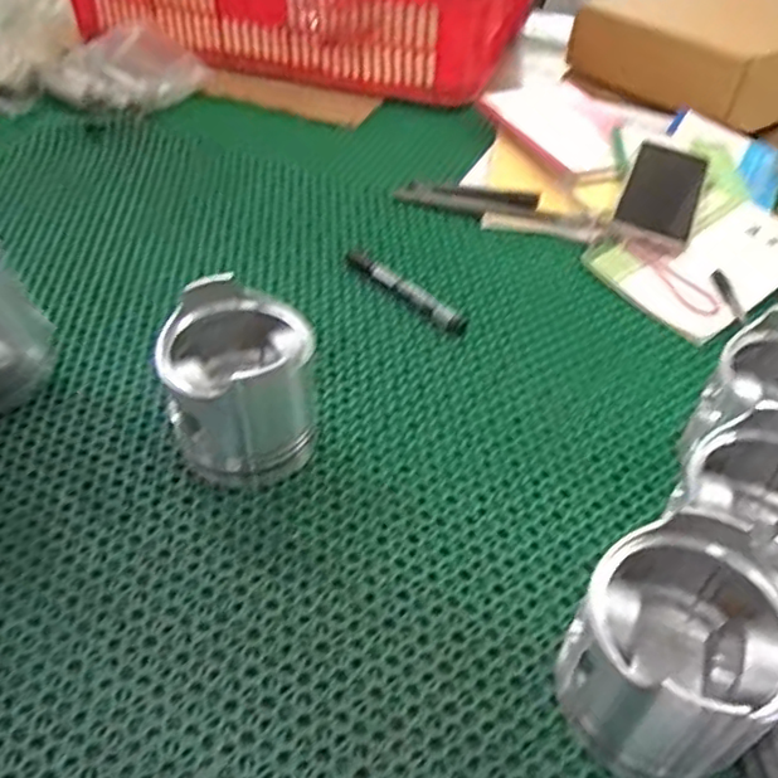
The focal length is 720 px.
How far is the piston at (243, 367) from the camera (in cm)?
51.4
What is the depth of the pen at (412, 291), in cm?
65.7
